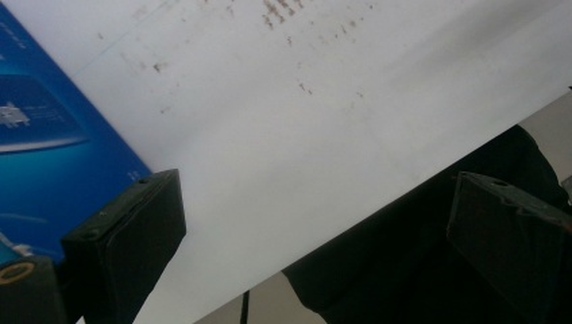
[INFO] estimated 3D distance, the blue carton @ (47, 154) to the surface at (223, 104): 15.0cm
[INFO] the blue carton @ (47, 154) depth (from camera): 20.5cm
[INFO] the surface at (316, 72) depth estimate: 29.4cm
[INFO] camera depth of the surface at (316, 116): 30.5cm
[INFO] farther item, the surface at (486, 261) vs the surface at (223, 104): the surface at (223, 104)
[INFO] viewer distance to the surface at (60, 111): 24.4cm
